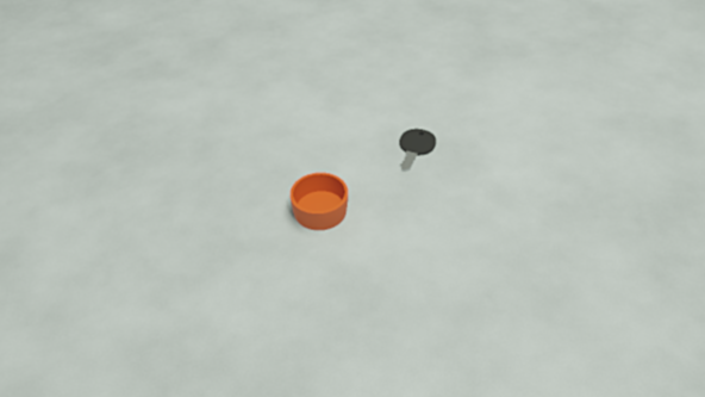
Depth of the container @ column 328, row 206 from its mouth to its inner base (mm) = 15
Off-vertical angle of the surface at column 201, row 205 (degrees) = 90
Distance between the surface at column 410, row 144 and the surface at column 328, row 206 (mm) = 86
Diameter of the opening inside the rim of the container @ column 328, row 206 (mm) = 35
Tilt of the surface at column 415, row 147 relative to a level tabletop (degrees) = 2
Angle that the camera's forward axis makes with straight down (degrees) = 45
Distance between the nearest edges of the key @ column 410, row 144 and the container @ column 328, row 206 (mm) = 50
